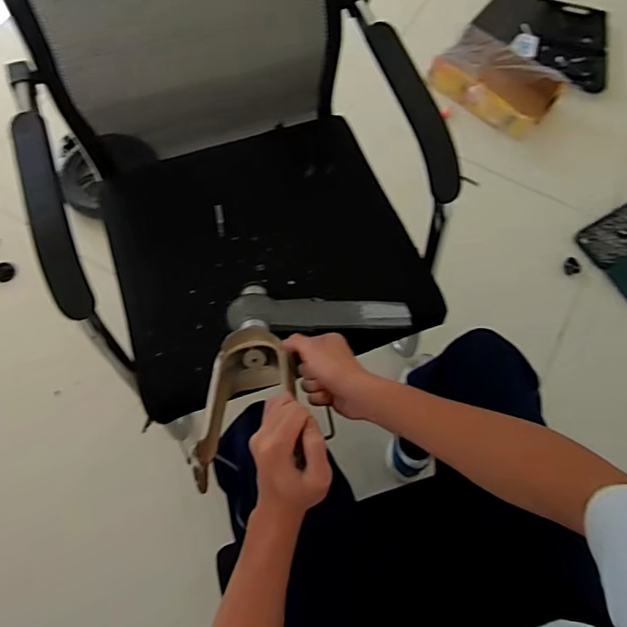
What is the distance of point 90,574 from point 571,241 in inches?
55.03

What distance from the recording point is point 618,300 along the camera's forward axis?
1289 millimetres

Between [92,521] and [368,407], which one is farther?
[92,521]

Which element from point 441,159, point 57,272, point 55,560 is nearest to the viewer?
point 57,272

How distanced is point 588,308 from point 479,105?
64.3 cm

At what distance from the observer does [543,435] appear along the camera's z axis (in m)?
0.44

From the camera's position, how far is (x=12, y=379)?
116.3 centimetres

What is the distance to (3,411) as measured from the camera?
1138 millimetres

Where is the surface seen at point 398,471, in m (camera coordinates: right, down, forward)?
(0.186, 0.345, 1.095)

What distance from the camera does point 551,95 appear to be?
144.3cm

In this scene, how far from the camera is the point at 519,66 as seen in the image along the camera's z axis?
1.47 metres

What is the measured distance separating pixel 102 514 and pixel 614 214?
1501 mm

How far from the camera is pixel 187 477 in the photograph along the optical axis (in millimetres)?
1204

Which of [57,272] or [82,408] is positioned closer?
[57,272]

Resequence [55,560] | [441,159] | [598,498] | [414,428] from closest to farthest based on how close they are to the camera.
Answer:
[598,498], [414,428], [441,159], [55,560]

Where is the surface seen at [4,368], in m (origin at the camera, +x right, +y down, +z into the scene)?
(-0.723, 0.129, 1.173)

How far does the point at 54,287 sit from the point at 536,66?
146.2cm

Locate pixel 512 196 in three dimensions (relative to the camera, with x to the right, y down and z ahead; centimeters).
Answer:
(52.2, -30.7, 131.6)

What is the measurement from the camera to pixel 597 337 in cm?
132.8

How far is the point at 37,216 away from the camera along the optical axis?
22.99 inches

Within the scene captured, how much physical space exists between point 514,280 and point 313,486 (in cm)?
105.2

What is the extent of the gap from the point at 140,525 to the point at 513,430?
98.7cm

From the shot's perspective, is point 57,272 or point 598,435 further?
point 598,435
